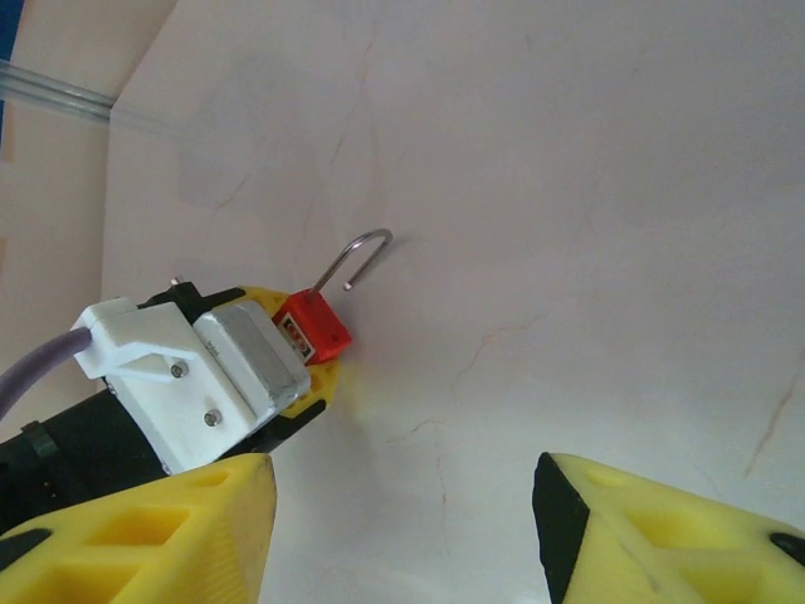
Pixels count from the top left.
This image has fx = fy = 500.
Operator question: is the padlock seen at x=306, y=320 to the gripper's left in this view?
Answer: Yes.
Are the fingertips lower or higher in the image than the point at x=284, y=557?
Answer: Higher.
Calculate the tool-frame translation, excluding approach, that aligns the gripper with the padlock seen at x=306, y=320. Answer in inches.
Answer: Left by 2.1 in / down by 2.2 in.
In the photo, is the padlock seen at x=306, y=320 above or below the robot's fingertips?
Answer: Above.
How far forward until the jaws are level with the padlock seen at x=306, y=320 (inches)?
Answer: Approx. 6.4 in.
